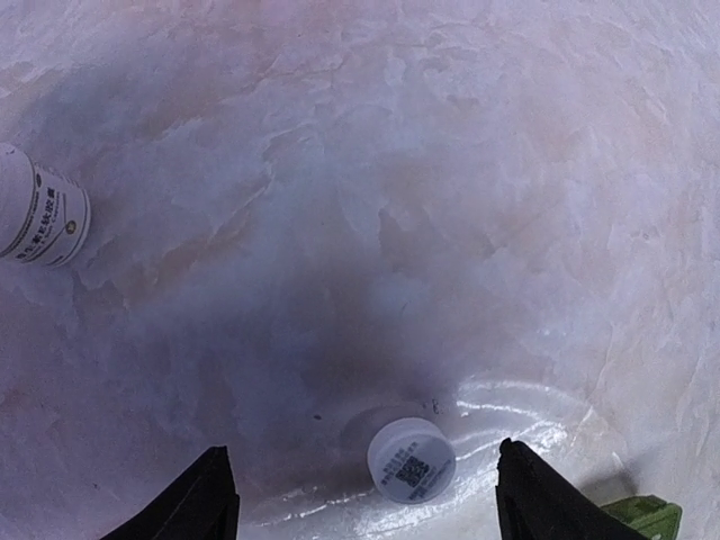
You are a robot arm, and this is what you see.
If I put my fingers on the left side of the round white cap seen at (411, 456), from the camera's view, are they between the round white cap seen at (411, 456) and the white bottle seen at (43, 207)?
A: no
B: yes
B
If this image were rotated 180 degrees, which side of the gripper would the white bottle seen at (43, 207) be on, right or left?
A: left
B: right
B
Looking from the bottom of the picture upward, is the white bottle seen at (43, 207) seen later than the round white cap seen at (411, 456)?
A: yes
B: no
A
